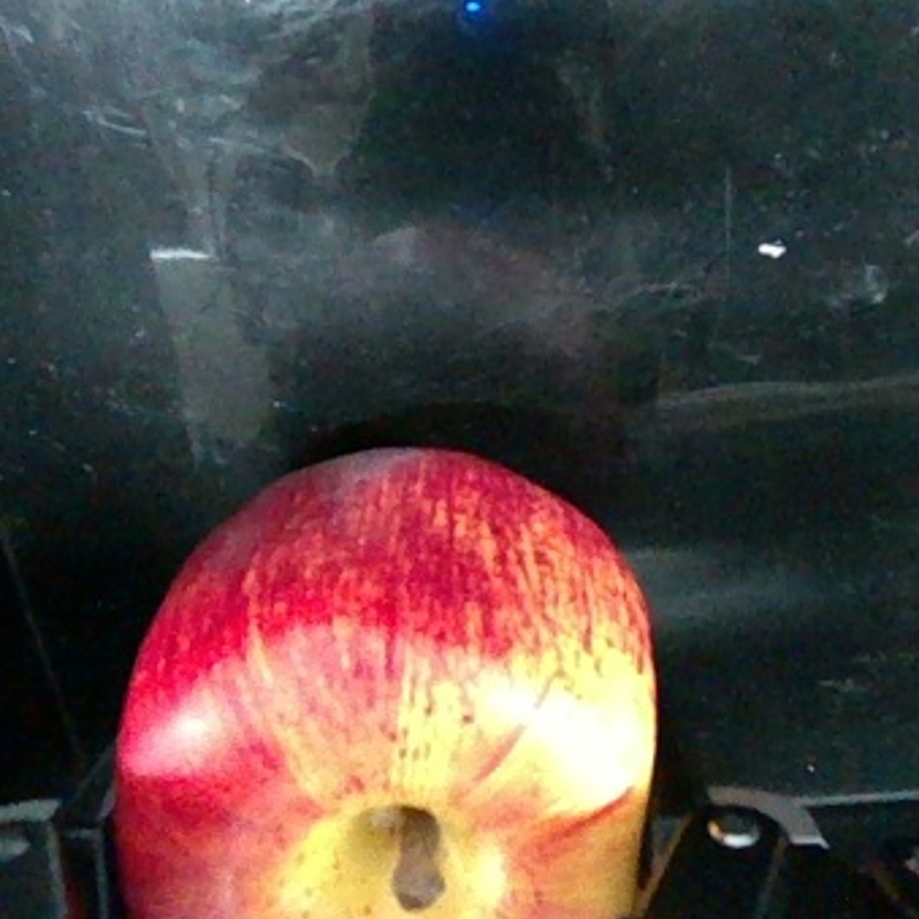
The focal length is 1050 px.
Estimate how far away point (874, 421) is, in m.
0.17
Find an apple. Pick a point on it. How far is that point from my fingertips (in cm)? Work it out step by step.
Where the fingertips would meet: at (406, 731), depth ~ 16.4 cm
Apple: at (386, 714), depth ~ 10.7 cm
Ahead = object depth - fingertip depth = 10.7 - 16.4 = -5.7 cm
Right of the fingertips ~ 0.2 cm
Down from the fingertips ~ -2.4 cm
Total distance = sqrt(ahead**2 + right**2 + down**2) = sqrt((-5.7)**2 + 0.2**2 + (-2.4)**2) = 6.2 cm
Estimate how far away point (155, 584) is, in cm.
19.1
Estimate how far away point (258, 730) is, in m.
0.11
